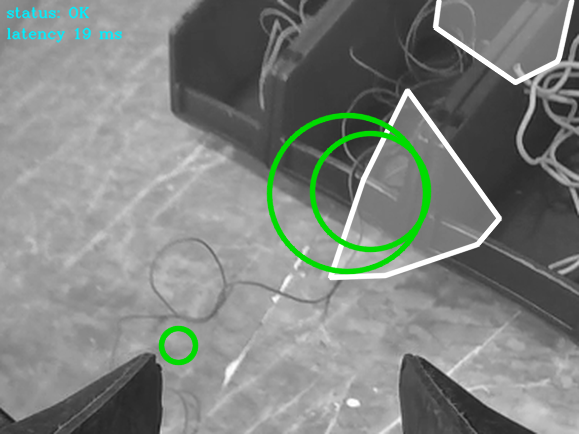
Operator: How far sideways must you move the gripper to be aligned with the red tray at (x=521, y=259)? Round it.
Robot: Best guess: 12 centimetres to the right.
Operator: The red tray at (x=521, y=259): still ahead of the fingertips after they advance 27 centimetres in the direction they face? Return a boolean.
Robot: false
